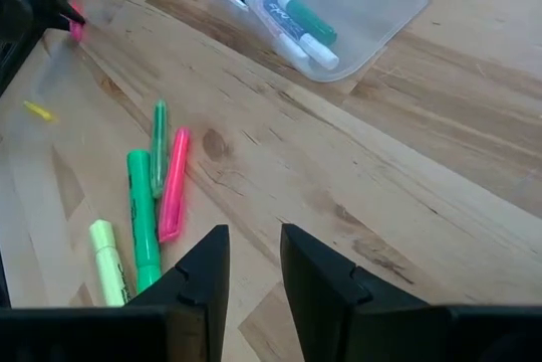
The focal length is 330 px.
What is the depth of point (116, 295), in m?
0.219
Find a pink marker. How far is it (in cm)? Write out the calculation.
Position in the image: (173, 206)
Edge pixels: (168, 240), (182, 126)
Size in the image = sqrt((182 - 168)^2 + (240 - 126)^2) = 115 px
Real size: about 8.6 cm
Distance = focal length * real size / size in the image = 330 * 8.6 / 115 = 24.7 cm
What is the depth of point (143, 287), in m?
0.207
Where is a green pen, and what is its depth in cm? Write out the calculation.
Position in the image: (142, 200)
Edge pixels: (131, 222), (155, 220)
Size in the image = sqrt((155 - 131)^2 + (222 - 220)^2) = 24 px
Real size: about 1.7 cm
Distance = focal length * real size / size in the image = 330 * 1.7 / 24 = 23.4 cm
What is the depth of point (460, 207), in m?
0.141
